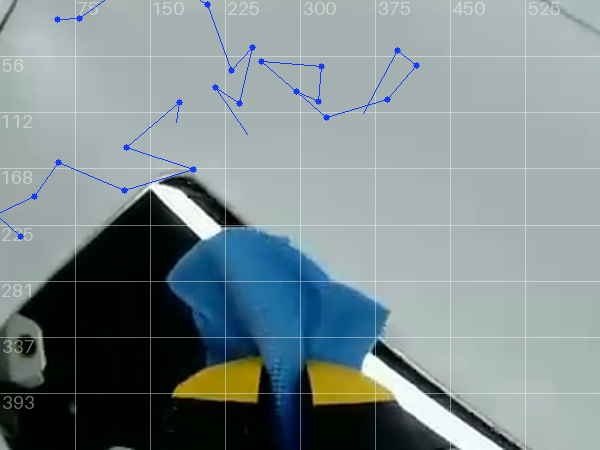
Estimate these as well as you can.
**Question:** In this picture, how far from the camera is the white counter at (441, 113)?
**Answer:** about 0.187 metres

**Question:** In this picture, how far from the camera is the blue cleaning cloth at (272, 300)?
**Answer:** about 0.117 metres

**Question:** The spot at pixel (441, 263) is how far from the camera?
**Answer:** about 0.151 metres

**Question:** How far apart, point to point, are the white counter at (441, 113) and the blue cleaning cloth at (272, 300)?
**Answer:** about 0.138 metres

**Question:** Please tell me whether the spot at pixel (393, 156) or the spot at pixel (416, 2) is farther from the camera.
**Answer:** the spot at pixel (416, 2)

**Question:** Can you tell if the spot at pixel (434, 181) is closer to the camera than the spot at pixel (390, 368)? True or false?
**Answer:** false

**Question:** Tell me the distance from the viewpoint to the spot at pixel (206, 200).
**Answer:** about 0.166 metres

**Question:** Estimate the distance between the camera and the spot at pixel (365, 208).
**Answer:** about 0.165 metres

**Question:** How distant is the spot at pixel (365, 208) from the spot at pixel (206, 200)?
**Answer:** about 0.071 metres

